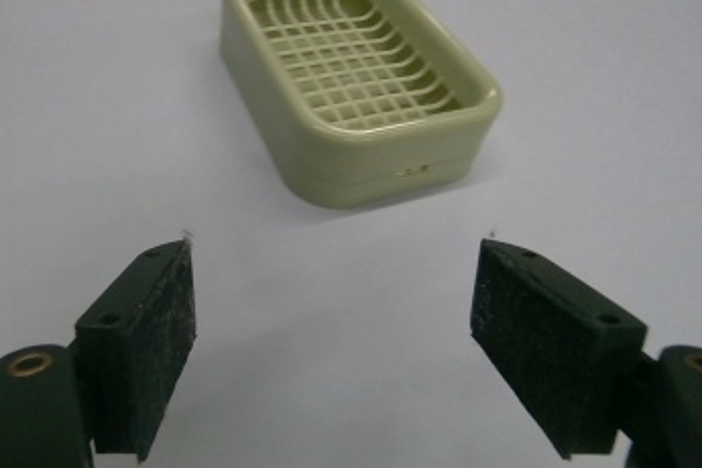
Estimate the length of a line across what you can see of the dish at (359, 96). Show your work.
True size ≈ 10.3 cm
Edge pixels: (245, 104), (501, 104)
Size in pixels = 501 − 245 = 256 px
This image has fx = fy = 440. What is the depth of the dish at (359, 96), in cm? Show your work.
Depth = focal length × true size ÷ size in pixels = 440 × 10.3 ÷ 256 = 17.7 cm
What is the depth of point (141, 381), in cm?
7.1
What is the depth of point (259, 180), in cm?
17.5
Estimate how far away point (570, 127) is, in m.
0.216
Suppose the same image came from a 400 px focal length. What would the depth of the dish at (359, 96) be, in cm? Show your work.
Depth = focal length × true size ÷ size in pixels = 400 × 10.3 ÷ 256 = 16.1 cm
